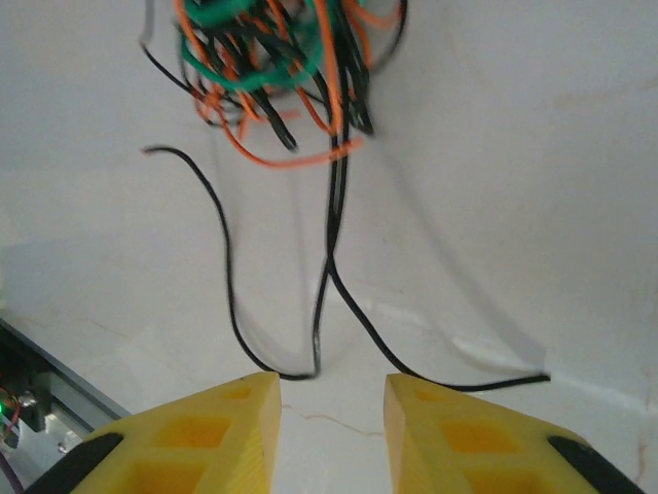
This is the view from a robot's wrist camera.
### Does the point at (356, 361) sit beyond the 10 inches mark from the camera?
No.

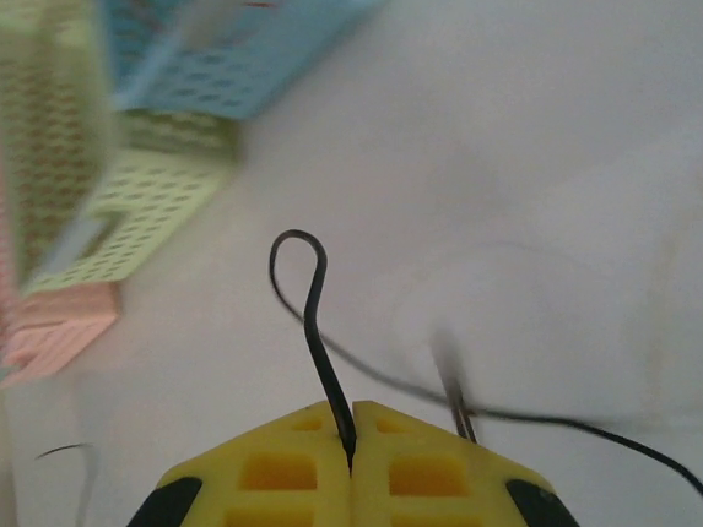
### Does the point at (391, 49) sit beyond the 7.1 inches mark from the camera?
Yes.

